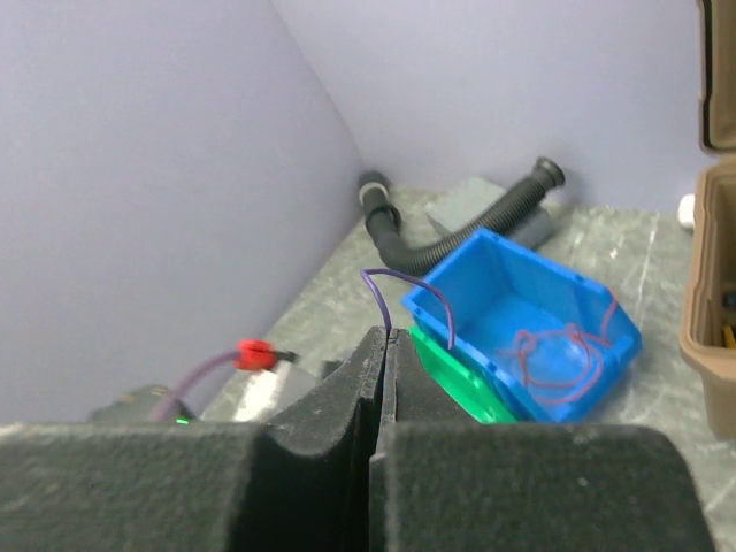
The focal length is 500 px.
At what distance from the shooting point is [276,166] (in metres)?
0.91

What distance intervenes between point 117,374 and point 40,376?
0.10 metres

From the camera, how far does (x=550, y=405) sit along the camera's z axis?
57.0 cm

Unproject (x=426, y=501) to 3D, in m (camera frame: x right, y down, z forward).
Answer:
(0.004, 0.014, 0.030)

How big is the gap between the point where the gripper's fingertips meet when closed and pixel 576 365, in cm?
51.1

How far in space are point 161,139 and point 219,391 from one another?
425 mm

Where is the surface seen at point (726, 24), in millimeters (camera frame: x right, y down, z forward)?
(301, -211, 391)

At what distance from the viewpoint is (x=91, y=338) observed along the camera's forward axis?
749 millimetres

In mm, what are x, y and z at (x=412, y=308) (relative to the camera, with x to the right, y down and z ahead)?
(57, 41, 628)

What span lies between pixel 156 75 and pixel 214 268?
0.31 metres

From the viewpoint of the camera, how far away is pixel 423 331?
0.64m

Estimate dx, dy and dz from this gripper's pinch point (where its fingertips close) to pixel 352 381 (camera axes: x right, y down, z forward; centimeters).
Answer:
(-0.9, 0.3, -5.1)

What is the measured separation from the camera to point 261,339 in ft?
3.06

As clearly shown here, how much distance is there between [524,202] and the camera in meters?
0.70

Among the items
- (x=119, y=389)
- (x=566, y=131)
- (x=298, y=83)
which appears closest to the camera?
(x=566, y=131)

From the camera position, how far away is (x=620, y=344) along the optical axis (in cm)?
52.3

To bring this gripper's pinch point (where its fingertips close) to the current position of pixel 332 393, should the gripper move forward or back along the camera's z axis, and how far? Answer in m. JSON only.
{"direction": "back", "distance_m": 0.057}

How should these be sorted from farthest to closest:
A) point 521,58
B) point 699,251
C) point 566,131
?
point 566,131, point 521,58, point 699,251

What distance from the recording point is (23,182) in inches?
26.00

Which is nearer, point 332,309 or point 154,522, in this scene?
point 154,522

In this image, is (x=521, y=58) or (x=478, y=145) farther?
(x=478, y=145)

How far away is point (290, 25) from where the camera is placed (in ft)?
2.86

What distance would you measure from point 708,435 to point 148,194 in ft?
2.57

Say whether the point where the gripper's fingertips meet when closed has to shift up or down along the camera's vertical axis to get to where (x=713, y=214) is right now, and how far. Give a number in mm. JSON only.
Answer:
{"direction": "up", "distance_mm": 77}

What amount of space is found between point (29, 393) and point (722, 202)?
0.88 metres

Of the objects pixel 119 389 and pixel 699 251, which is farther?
pixel 119 389

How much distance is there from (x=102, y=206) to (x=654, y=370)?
2.462 ft
